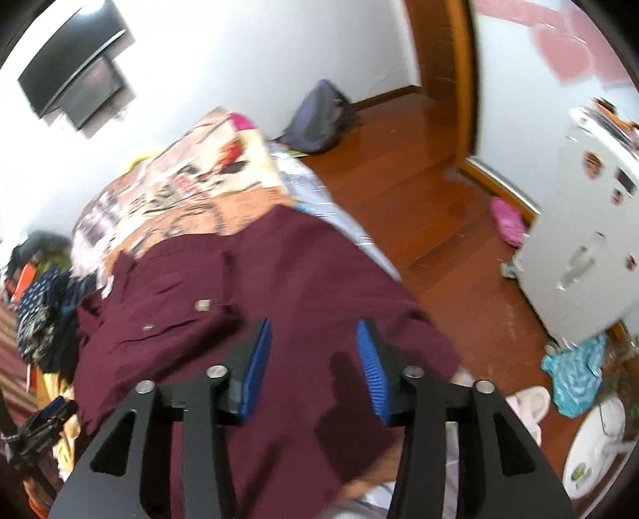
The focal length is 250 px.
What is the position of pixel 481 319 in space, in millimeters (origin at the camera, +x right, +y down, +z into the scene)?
(516, 164, 615)

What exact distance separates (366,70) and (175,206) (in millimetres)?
1661

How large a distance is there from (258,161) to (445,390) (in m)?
0.631

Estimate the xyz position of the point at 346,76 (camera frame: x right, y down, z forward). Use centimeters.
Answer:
(23.2, -130.6, 131.9)

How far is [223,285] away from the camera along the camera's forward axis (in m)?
0.235

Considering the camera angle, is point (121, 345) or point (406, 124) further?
point (406, 124)

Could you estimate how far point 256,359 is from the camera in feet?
0.275

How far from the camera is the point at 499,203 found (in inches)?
29.30

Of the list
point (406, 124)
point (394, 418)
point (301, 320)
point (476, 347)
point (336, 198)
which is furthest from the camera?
point (406, 124)

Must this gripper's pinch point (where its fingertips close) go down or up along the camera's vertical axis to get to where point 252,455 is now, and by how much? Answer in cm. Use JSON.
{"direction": "down", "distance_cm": 9.7}

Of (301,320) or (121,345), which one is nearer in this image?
(301,320)

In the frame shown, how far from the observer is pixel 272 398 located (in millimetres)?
153

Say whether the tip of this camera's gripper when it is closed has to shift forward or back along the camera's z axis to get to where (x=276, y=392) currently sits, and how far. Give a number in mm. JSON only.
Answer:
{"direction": "forward", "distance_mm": 26}

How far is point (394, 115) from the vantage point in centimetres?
137.1

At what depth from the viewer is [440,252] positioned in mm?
777

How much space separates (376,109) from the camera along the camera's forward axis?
1477 millimetres

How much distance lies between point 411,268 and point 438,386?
775 millimetres

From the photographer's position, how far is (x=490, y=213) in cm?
78.2

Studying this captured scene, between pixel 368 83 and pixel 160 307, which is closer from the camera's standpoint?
pixel 160 307

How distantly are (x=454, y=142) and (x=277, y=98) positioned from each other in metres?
1.088

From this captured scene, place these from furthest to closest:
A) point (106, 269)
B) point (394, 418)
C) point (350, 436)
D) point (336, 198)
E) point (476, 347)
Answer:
point (336, 198) → point (476, 347) → point (106, 269) → point (350, 436) → point (394, 418)

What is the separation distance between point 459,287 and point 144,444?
832mm

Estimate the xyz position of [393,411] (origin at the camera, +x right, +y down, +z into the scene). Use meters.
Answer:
(0.025, 0.044, 0.062)

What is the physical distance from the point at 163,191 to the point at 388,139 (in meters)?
1.180

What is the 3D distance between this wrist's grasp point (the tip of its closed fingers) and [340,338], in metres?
0.051

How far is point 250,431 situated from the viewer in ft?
0.467

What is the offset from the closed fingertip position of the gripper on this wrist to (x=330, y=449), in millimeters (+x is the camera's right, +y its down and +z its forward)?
(11, 85, 2)
